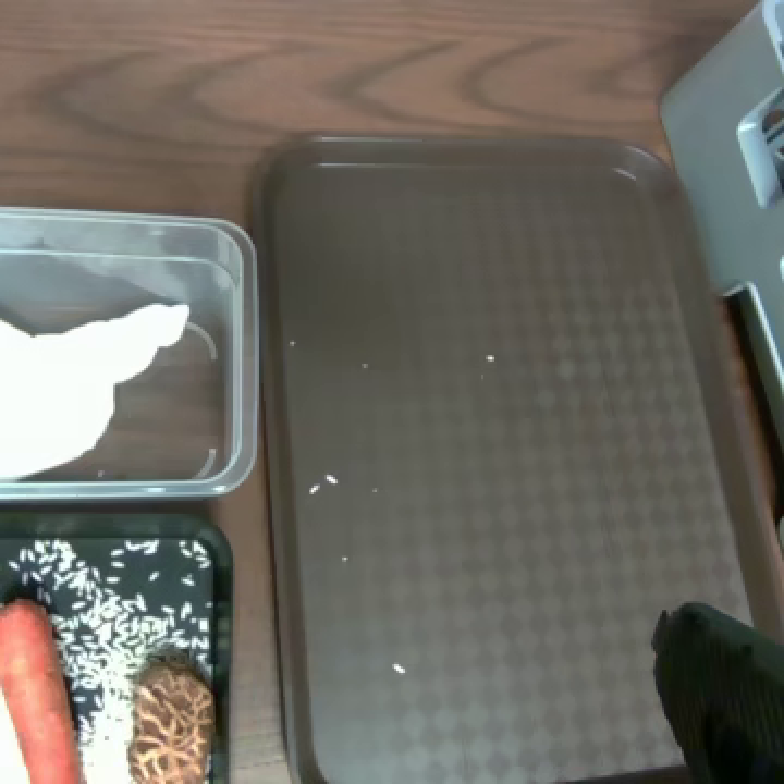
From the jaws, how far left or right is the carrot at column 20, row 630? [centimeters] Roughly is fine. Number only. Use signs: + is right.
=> -15
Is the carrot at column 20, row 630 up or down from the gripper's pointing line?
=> down
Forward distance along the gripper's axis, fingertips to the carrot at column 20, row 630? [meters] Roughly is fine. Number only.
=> 0.18
